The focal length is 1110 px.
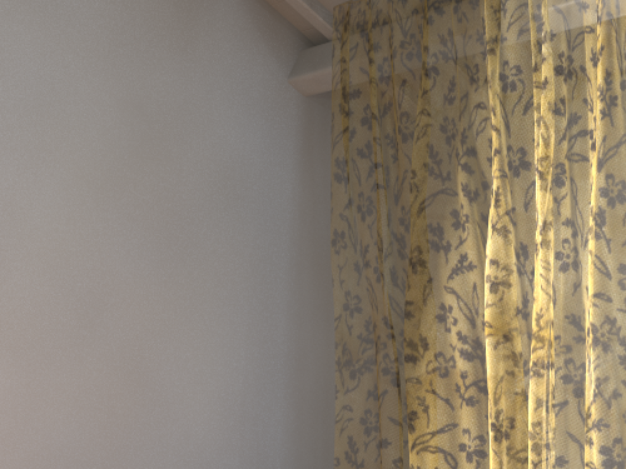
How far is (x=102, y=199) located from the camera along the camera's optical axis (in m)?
4.53

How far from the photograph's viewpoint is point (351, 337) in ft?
50.8

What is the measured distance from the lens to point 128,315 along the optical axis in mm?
4579

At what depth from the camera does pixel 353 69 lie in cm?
1547

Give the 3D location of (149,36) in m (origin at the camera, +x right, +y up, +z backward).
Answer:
(-0.70, 0.85, -4.73)

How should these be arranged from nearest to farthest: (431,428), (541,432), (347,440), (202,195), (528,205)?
(202,195)
(528,205)
(347,440)
(541,432)
(431,428)

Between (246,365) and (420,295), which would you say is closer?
(246,365)

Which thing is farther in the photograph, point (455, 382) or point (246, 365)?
point (455, 382)

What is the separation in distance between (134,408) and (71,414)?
0.91ft

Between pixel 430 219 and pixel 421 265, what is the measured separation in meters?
10.2

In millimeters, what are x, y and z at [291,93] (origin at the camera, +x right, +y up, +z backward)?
(-103, 667, -5202)

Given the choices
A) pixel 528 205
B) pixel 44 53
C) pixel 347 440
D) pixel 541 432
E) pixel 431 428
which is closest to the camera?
pixel 44 53

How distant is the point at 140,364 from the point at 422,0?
10.8 meters

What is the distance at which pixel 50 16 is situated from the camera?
444cm

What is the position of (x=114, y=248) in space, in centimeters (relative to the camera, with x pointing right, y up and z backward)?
(-81, -5, -456)

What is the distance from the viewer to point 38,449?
169 inches

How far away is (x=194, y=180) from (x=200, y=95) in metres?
0.38

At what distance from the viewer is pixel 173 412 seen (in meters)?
4.69

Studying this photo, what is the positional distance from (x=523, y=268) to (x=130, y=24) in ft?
32.7

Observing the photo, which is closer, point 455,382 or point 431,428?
point 455,382

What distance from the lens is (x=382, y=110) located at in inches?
619

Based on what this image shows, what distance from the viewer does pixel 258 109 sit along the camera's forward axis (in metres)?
5.07

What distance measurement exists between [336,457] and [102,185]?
1108cm
